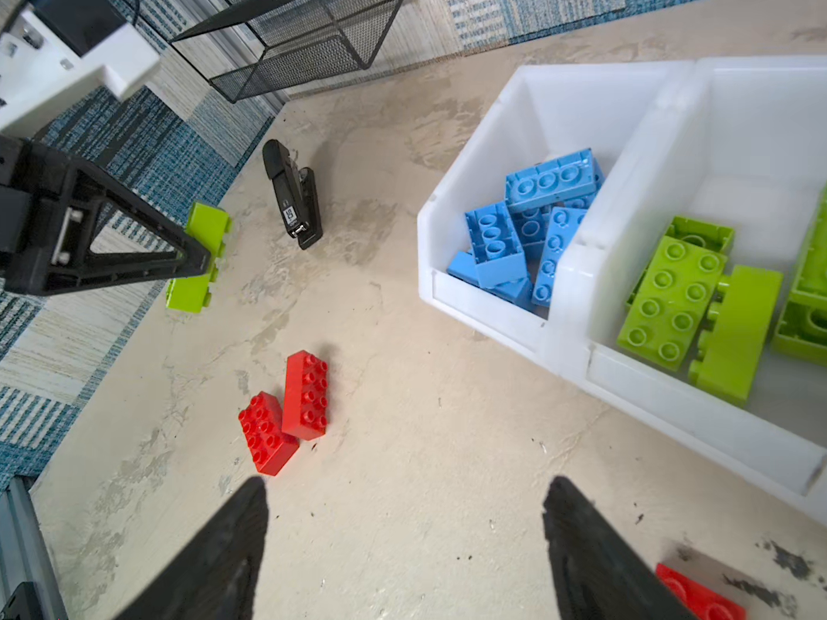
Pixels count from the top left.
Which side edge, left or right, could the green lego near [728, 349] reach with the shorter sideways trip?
Right
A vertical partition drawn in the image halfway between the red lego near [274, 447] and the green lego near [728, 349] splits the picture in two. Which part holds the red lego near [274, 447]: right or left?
Left
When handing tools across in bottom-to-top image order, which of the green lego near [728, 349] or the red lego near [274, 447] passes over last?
The green lego
